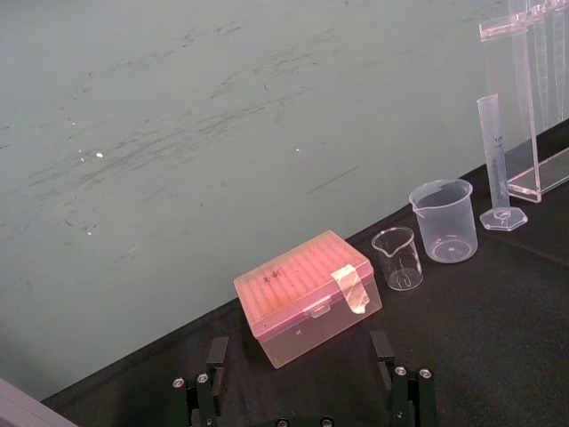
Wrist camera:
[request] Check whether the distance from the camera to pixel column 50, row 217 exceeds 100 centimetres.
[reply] Nope
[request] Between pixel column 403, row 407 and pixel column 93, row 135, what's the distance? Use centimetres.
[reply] 59.8 centimetres
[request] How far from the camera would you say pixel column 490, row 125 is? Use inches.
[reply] 12.3 inches
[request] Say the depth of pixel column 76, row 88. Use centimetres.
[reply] 53.8 centimetres
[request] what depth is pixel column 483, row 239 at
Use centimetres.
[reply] 34.3 centimetres
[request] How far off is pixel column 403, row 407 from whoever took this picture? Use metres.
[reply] 0.122 metres
